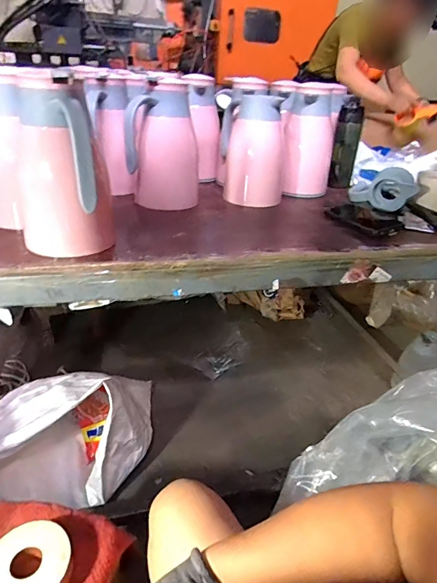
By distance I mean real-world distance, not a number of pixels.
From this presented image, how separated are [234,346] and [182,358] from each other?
0.210 m

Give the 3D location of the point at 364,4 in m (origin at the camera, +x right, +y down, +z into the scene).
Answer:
(0.588, -1.157, 1.571)

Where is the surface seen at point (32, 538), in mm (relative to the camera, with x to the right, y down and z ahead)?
(-235, 313, 495)

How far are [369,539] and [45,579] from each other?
37.5cm

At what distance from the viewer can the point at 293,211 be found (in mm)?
901

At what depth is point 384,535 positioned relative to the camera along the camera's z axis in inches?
12.87

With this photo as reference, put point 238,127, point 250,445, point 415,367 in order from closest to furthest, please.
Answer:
point 238,127 → point 250,445 → point 415,367

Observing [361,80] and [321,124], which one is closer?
[321,124]

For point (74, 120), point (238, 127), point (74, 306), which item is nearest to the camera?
point (74, 120)

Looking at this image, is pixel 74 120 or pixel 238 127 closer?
pixel 74 120

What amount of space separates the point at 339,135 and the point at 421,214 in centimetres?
31.7

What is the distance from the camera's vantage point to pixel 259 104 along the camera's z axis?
843 mm

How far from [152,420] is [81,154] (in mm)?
891

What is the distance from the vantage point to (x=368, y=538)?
33.0 cm

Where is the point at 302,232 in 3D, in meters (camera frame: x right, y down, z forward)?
(0.180, -0.126, 0.831)

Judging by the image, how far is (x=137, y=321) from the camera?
154.3cm

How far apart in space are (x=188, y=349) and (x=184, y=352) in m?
0.022

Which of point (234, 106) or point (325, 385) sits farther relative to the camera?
point (325, 385)

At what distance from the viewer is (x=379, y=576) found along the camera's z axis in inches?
12.66

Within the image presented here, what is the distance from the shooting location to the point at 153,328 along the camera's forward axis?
1547mm

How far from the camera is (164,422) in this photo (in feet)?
3.929

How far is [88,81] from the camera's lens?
2.665 feet

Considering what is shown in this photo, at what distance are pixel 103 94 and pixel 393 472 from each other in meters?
0.910
